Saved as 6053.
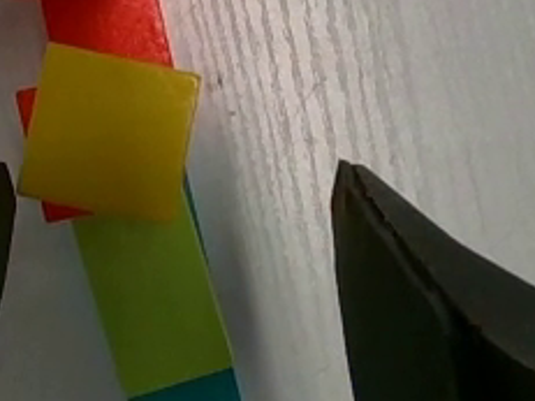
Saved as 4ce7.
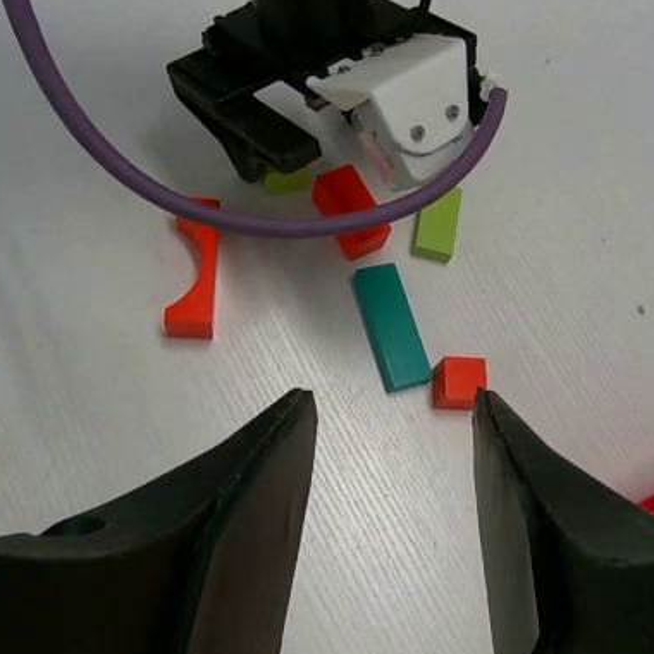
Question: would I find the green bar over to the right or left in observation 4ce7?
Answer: Right.

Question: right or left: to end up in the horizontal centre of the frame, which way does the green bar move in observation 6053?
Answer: Right.

